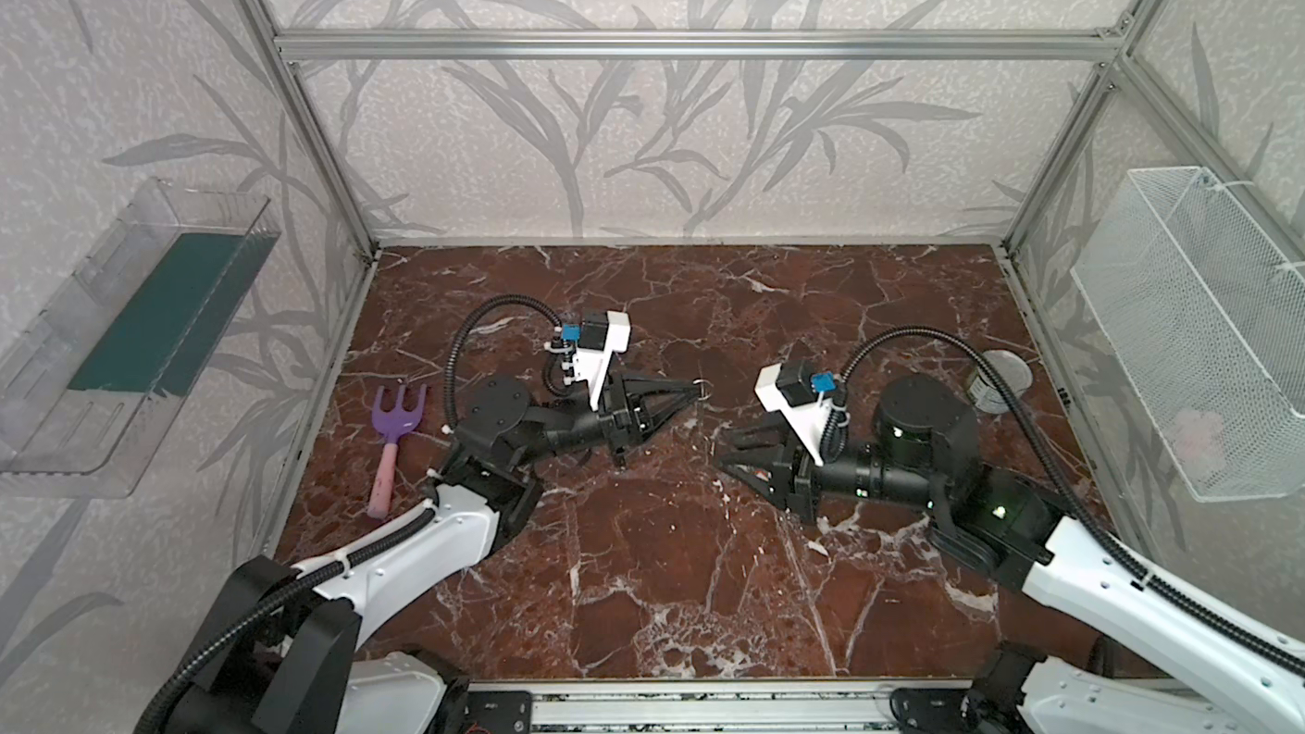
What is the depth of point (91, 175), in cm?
68.1
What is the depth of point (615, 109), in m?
1.073
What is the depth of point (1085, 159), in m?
1.098
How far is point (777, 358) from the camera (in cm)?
108.1
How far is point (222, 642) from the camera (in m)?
0.406
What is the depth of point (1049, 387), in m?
1.059
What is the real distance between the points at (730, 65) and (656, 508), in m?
0.650
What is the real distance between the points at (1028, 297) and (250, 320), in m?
1.260
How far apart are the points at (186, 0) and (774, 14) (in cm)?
74.3
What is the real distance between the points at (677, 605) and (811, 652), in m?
0.167
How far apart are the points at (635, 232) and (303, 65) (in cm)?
58.7
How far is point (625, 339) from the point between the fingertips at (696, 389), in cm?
10.3
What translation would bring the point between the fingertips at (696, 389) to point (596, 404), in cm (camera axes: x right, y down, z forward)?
-9.8, 1.0, -4.0
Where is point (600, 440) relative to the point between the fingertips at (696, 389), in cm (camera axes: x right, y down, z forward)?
-9.6, 4.7, -2.3
